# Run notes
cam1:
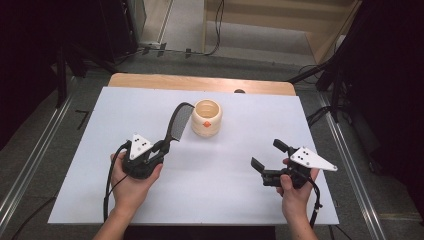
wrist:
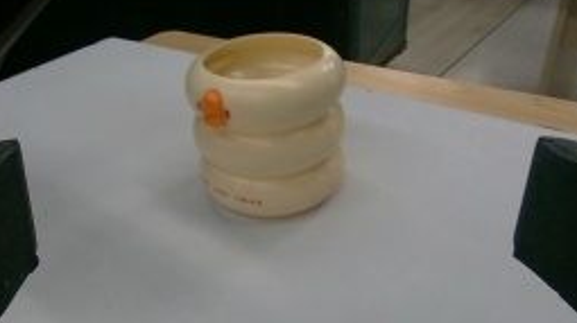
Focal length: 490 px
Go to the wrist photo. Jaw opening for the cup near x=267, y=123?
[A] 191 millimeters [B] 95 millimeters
B
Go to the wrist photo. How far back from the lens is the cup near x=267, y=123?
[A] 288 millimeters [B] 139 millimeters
A
